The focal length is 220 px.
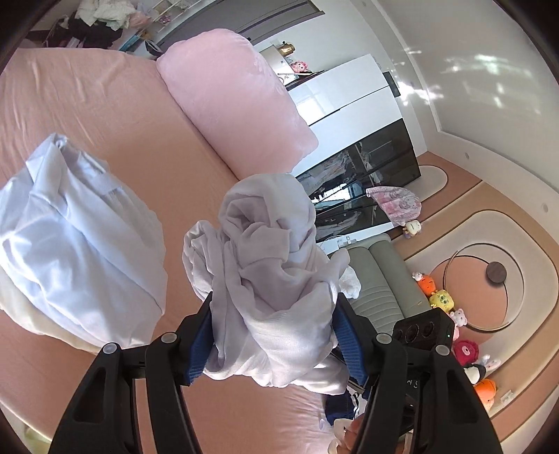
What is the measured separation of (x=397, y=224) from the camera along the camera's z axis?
1737 mm

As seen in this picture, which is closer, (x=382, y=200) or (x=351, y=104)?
(x=351, y=104)

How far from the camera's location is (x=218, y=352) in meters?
0.088

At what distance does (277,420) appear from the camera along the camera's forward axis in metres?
0.322

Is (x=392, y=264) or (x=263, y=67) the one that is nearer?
(x=263, y=67)

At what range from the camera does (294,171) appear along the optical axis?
207.5 centimetres

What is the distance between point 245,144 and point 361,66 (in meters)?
1.690

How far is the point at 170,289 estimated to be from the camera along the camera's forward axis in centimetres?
30.6

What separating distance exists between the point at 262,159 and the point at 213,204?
34.2 cm

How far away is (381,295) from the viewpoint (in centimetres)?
131.5

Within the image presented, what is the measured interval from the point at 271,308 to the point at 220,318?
0.077ft

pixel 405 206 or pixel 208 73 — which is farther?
pixel 405 206

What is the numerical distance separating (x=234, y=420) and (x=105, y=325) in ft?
0.933

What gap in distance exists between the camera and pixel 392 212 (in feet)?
6.065

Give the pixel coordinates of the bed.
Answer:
(105, 115)

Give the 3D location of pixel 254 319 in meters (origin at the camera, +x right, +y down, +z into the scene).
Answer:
(-0.009, 0.033, 0.085)

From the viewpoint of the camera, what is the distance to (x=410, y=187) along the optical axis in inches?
82.53

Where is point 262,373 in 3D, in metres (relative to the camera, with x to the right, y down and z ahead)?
(-0.007, 0.069, 0.096)
